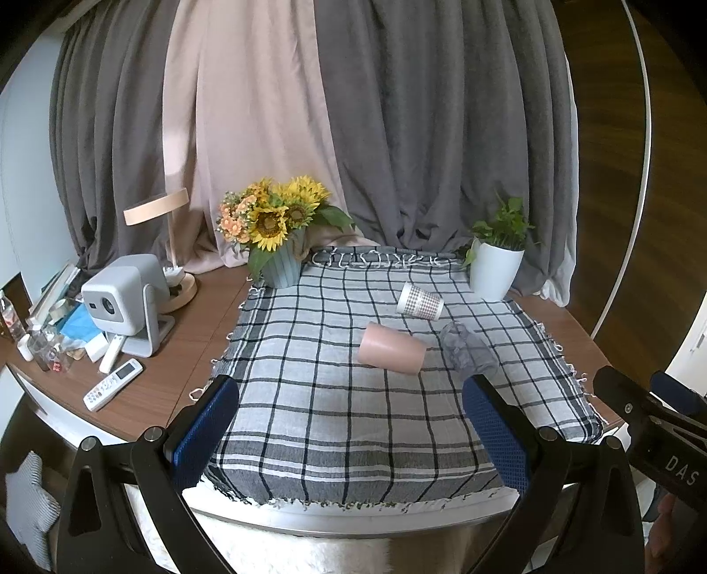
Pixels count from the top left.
**Question:** Does the white potted plant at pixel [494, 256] need a smaller clear spot on the shelf than the pink cup at pixel [386, 347] before the robot sets it down?
**Answer:** no

**Question:** If the camera can't move and both are equally far away, which of the white patterned paper cup at pixel [416, 301] or the white potted plant would need a more telephoto setting to fill the picture?
**Answer:** the white patterned paper cup

**Question:** If I'm looking into the lens and want the pink cup at pixel [386, 347] moved next to the white potted plant, do I move it to my right or left?
**Answer:** left

**Question:** To widen the gap between the pink cup at pixel [386, 347] and the white potted plant by moving only the white potted plant, should it be shoved right or left in the image?
**Answer:** right

